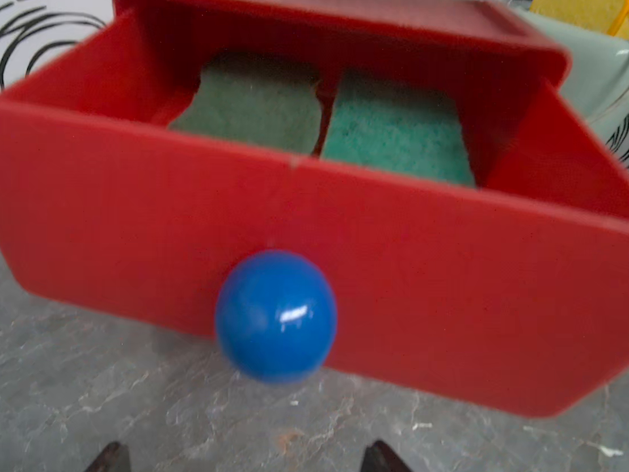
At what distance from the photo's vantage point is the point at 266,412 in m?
0.27

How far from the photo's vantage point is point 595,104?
0.55m

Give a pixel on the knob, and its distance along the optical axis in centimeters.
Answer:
[276,317], 8.5 centimeters

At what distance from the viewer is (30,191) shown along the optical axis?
91 mm

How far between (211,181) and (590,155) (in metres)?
0.12

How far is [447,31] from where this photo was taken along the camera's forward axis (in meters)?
0.16

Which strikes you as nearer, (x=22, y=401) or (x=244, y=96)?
(x=244, y=96)

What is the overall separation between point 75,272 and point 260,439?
18.8 centimetres

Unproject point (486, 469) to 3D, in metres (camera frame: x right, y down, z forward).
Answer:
(0.111, 0.147, 0.280)

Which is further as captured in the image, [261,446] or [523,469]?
[523,469]

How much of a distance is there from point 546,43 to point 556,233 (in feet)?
0.36

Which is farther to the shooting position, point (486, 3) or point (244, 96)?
point (486, 3)

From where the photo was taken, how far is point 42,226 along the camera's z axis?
98mm

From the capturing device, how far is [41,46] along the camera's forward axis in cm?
42.7

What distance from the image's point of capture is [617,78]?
0.53 m

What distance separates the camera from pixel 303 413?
27.2 centimetres

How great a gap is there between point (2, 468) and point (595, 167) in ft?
1.03

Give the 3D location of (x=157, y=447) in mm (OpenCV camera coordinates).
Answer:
(-101, 128, 230)
